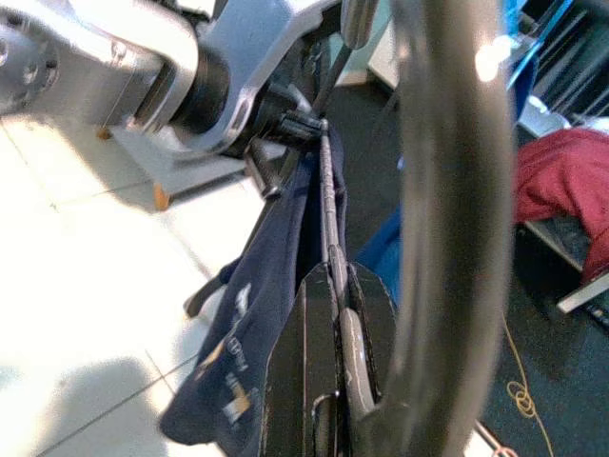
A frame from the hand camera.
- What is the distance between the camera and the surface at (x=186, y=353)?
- 88.1 cm
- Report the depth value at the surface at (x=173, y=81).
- 19.0 cm
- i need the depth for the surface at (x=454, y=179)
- 5.1 cm
